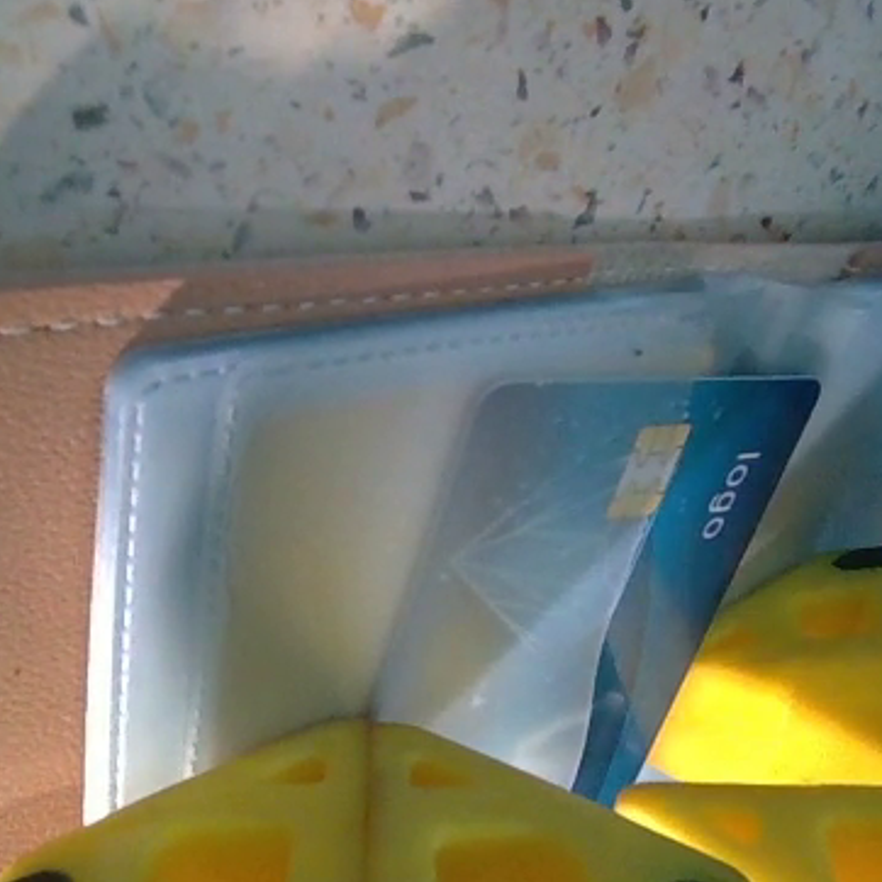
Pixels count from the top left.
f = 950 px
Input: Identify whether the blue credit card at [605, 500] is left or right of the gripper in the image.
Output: Right.
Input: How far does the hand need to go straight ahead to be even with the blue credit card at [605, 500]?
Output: 1.8 cm.
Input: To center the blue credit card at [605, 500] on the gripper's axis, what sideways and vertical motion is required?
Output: 2.5 cm right, then 2.1 cm up.
